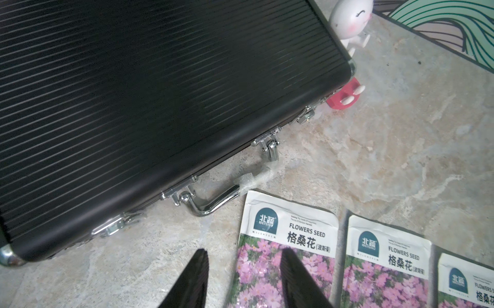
Input: How far must the end effector travel sideways and vertically to aim directly at the black case located at (134, 93)?
a. left 0.09 metres; up 0.07 metres
b. right 0.09 metres; down 0.07 metres
c. right 0.09 metres; up 0.07 metres
d. left 0.09 metres; down 0.07 metres
Output: a.
Input: How far does the hand need to go straight ahead to be even with the black case located at (134, 93)?
a. 0.13 metres
b. 0.08 metres
c. 0.23 metres
Output: b.
